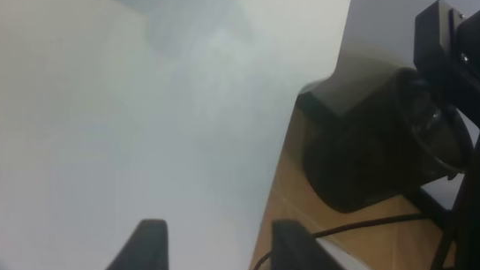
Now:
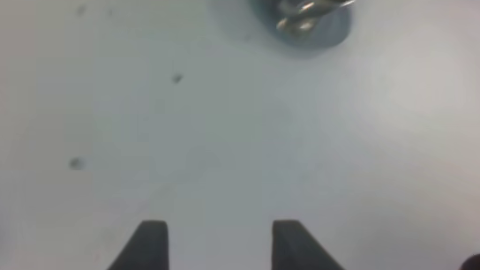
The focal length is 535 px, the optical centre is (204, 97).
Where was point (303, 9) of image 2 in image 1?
out of view
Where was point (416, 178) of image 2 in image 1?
[228, 7]
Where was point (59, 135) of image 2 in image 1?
out of view
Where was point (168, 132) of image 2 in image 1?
out of view
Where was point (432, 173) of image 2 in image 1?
[245, 1]
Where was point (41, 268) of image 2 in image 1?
out of view
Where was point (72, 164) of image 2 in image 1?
out of view
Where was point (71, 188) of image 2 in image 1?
out of view
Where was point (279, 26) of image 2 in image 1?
out of view
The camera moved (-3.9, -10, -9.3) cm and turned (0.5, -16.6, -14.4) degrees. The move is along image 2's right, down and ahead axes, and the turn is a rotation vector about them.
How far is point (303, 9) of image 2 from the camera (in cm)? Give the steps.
Match in image 1: out of view, so can't triangulate
Depth ≈ 39.2 cm
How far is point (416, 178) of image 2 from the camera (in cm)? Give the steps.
Match in image 1: (228, 7)
Lens distortion: small
Without the rotation = (228, 7) rotated by (-0.5, 16.6, 14.4) degrees = (411, 36)
Disparity in y = 36 − 178 = -142 px
Pixels from centre = 36 − 97 = -61 px
Depth = (focal length × move down − pixels from centre × move ahead) ÷ disparity = (535 × (-10) − (-61) × (-9.3)) ÷ (-142) = (-5350 − 567.3) ÷ (-142) = -5917.3 ÷ (-142) = 41.7 cm
